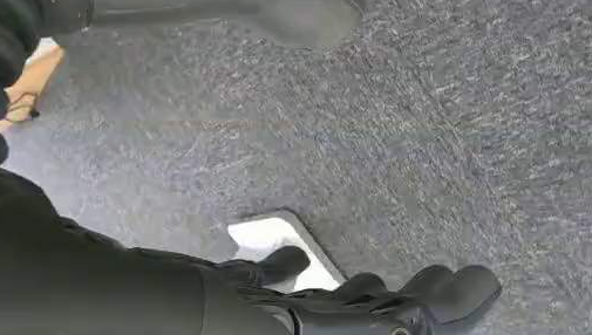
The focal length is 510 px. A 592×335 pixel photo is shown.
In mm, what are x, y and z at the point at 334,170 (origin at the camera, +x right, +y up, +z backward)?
(81, -6, -1035)

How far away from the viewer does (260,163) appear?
3.824 feet

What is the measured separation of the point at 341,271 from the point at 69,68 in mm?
868

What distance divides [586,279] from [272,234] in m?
0.72

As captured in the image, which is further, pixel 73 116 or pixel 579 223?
pixel 73 116

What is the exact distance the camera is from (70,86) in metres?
1.43

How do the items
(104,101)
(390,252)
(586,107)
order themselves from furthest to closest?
(104,101), (390,252), (586,107)

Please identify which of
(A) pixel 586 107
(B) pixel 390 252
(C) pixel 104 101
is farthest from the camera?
(C) pixel 104 101

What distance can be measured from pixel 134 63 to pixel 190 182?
359 mm

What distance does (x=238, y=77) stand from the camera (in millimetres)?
1017

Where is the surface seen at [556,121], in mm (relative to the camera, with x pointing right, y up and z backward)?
(370, 66, -681)

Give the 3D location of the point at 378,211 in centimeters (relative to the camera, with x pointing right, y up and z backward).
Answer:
(17.1, -9.1, -104.0)

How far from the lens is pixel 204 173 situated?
1.33m

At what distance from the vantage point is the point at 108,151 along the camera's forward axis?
157.6 cm

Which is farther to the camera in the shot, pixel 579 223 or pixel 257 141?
pixel 257 141

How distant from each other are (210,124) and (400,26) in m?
0.57

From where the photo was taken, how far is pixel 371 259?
116.6 centimetres

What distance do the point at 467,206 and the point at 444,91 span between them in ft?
0.79

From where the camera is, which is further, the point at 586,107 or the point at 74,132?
the point at 74,132

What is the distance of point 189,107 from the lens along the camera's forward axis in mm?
1182

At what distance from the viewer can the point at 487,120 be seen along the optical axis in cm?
74.8

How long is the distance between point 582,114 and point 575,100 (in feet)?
0.08

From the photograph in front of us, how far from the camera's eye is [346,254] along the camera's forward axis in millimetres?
1207
